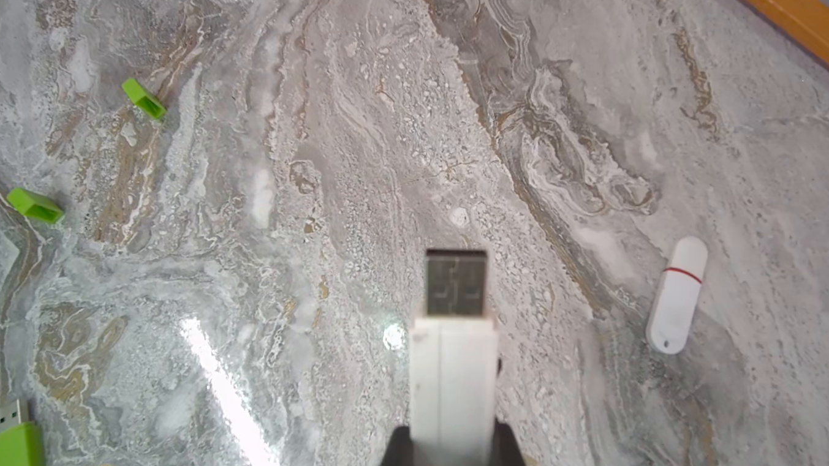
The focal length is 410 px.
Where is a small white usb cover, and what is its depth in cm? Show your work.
Location: (676, 294)
Endpoints: (662, 352), (692, 237)
Span in pixels = sqrt((692 - 662)**2 + (352 - 237)**2) = 119 px
Physical span ~ 5.8 cm
Distance from the camera = focal length * physical span / span in pixels = 410 * 5.8 / 119 = 20.0 cm
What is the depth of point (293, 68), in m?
0.260
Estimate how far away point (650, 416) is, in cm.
20.1
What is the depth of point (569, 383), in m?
0.206
